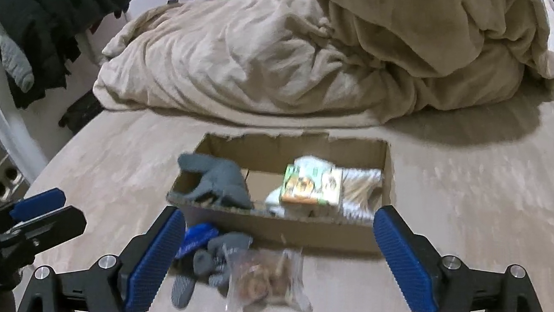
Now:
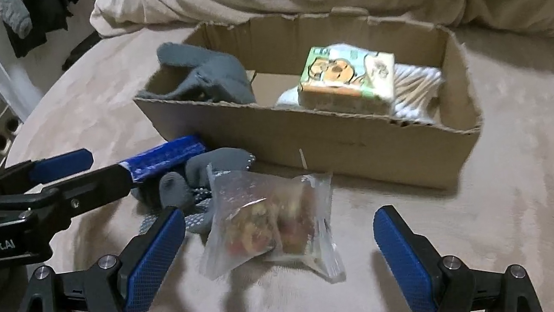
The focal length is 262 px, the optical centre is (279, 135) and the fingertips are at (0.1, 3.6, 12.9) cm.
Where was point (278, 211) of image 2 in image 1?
[269, 273]
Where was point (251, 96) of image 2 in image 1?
[248, 195]
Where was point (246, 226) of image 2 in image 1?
[250, 281]
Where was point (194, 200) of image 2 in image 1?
[214, 265]
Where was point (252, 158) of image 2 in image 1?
[251, 240]
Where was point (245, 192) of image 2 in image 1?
[248, 263]
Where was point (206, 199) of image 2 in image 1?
[222, 264]
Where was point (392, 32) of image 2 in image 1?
[346, 146]
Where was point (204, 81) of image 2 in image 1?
[217, 192]
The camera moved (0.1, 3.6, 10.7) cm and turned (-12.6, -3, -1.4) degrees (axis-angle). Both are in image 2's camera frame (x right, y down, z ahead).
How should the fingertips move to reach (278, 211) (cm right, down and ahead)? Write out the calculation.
Match in image 1: (269, 273)
Lens distortion: too large to triangulate
Depth ≈ 14.4 cm
Right of the camera = (x − centre x) × depth / focal length = (278 − 279) × 14.4 / 262 = -0.1 cm
Down from the camera = (y − centre y) × depth / focal length = (211 − 135) × 14.4 / 262 = 4.2 cm
From the fingertips = (right, down, depth) − fingertips = (-0.1, 4.2, 14.4) − (0.1, 3.6, 12.9) = (-0.2, 0.6, 1.5) cm
Between the fingers? maybe
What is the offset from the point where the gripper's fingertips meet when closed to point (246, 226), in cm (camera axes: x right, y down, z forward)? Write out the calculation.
Match in image 1: (250, 281)
Lens distortion: too large to triangulate
Depth ≈ 14.1 cm
Right of the camera ≈ -1.8 cm
Down from the camera ≈ 5.1 cm
From the fingertips = (right, down, depth) − fingertips = (-1.8, 5.1, 14.1) − (0.1, 3.6, 12.9) = (-1.9, 1.5, 1.2) cm
Between the fingers? maybe
